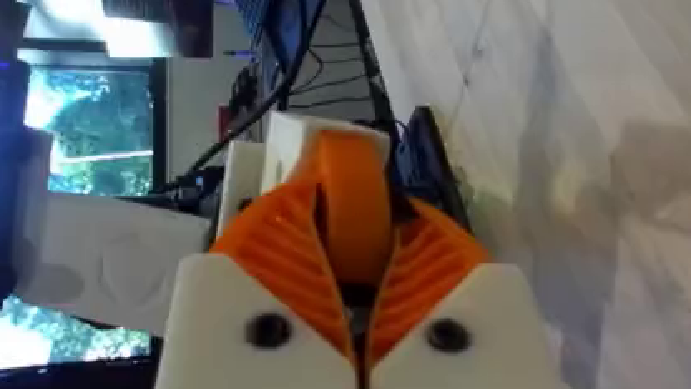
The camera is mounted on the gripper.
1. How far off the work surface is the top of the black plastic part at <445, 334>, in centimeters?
It reaches 16 cm.
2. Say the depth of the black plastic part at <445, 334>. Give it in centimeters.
I'd say 11 cm.
